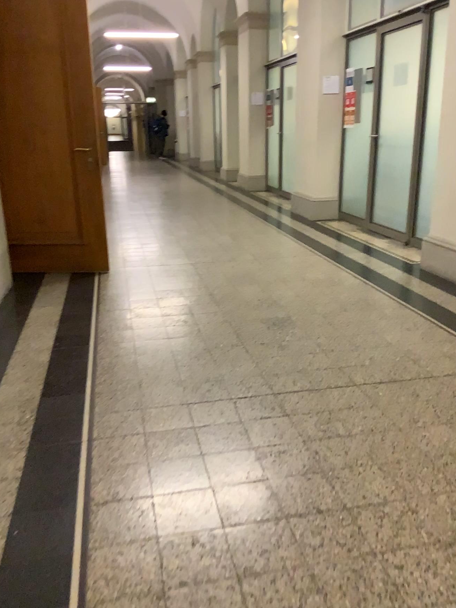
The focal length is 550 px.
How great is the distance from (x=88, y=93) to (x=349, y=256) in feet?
8.50

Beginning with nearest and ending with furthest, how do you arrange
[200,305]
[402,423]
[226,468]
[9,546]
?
[9,546]
[226,468]
[402,423]
[200,305]

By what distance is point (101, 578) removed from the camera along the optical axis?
5.04 ft

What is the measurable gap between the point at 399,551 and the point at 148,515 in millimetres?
762

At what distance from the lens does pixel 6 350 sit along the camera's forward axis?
3.10m

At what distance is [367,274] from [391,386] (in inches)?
77.3

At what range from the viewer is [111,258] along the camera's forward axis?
4.94 m

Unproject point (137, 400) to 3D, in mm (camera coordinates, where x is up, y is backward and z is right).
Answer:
(-432, -2514, -407)

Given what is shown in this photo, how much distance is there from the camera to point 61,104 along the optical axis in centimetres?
428

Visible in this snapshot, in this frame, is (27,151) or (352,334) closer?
(352,334)

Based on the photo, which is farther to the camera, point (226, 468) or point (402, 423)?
point (402, 423)

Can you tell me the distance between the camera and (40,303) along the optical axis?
387cm

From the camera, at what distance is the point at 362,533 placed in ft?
5.52

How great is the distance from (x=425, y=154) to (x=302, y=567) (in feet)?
12.2

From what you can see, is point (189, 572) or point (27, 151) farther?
point (27, 151)

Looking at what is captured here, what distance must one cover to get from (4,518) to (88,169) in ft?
10.6

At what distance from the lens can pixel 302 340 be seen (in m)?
3.18

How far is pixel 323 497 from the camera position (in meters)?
1.85

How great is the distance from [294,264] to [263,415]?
259 centimetres

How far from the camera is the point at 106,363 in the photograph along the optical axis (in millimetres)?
2909

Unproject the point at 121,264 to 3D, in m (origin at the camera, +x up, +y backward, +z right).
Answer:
(0.35, -4.79, -0.92)

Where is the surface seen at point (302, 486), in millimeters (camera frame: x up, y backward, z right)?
(-619, -1900, 253)

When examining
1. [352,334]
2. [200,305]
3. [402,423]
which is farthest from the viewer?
[200,305]
